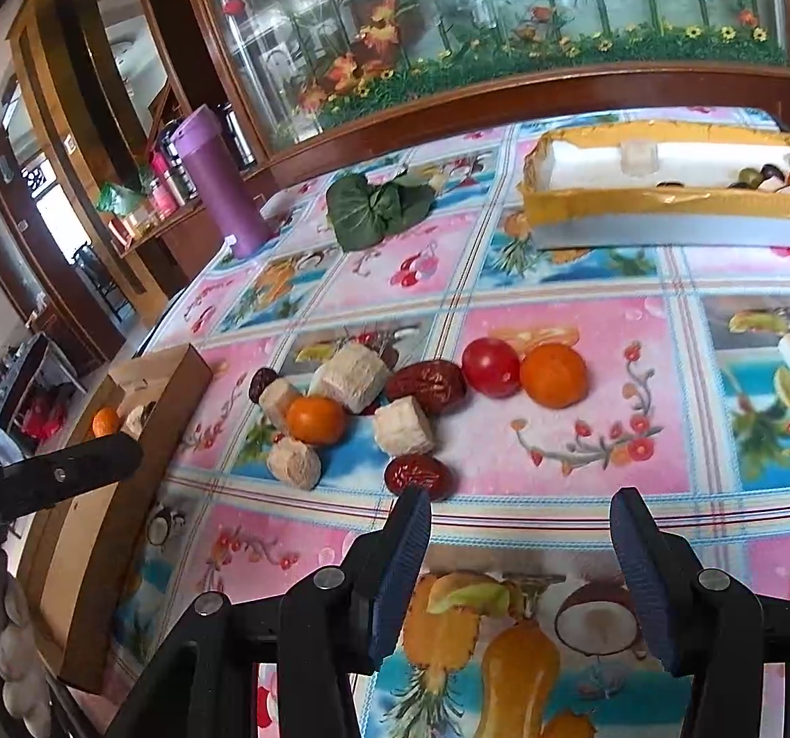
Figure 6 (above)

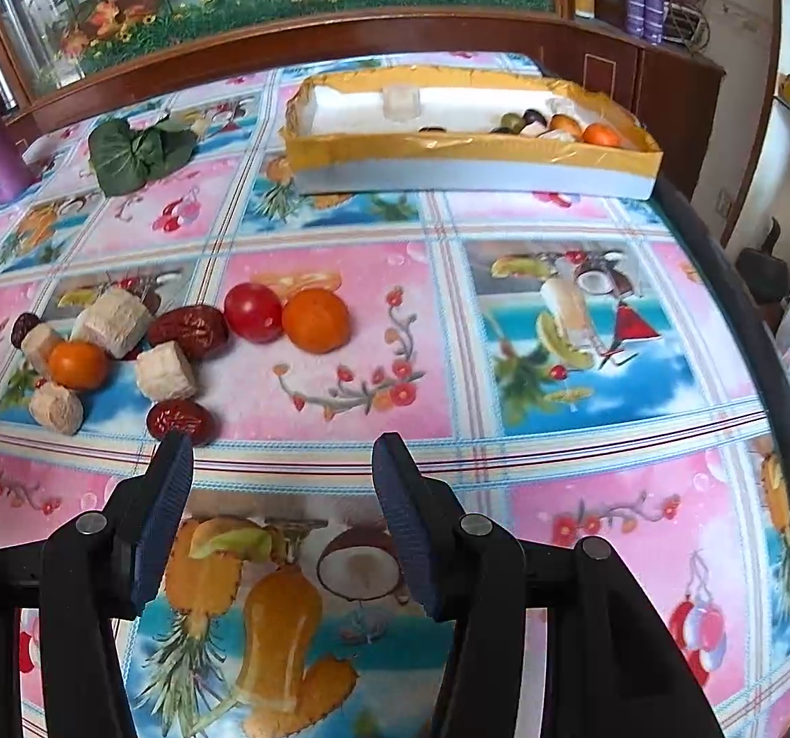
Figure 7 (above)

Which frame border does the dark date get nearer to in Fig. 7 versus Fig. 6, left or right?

Left

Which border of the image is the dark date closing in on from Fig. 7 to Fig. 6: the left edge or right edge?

Right edge

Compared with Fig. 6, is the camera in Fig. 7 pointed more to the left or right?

Right

